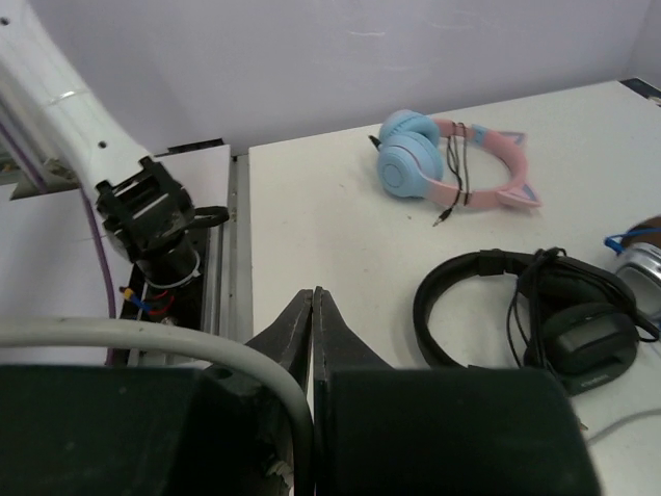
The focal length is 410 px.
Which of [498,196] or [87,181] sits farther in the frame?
[498,196]

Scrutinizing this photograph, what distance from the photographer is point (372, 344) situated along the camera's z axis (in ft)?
1.321

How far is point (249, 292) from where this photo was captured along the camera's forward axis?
0.481 meters

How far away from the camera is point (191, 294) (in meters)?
0.468

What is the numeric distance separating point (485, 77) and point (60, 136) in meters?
0.647

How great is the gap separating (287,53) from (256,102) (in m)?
0.094

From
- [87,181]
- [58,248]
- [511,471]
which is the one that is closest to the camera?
[511,471]

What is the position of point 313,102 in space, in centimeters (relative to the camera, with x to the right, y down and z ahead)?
(-2.9, -24.7, 69.3)

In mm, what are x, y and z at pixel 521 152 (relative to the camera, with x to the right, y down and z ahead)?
(259, -130, 552)

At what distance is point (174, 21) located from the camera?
0.579 metres

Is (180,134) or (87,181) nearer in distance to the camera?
(87,181)

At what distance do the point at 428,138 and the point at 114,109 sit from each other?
1.629 feet

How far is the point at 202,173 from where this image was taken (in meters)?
0.656

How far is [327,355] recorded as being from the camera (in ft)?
0.284

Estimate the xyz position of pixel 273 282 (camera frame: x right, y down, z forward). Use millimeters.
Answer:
(-66, 40, 477)

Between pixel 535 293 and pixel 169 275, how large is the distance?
0.370 metres

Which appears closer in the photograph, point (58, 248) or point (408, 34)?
point (58, 248)

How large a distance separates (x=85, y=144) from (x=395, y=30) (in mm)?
485

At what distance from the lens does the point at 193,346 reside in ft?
0.212

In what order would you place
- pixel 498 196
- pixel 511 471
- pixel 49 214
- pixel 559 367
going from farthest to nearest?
pixel 49 214
pixel 498 196
pixel 559 367
pixel 511 471

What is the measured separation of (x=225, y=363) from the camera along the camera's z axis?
0.217 ft

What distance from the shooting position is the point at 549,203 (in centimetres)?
51.5

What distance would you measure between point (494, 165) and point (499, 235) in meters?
0.143
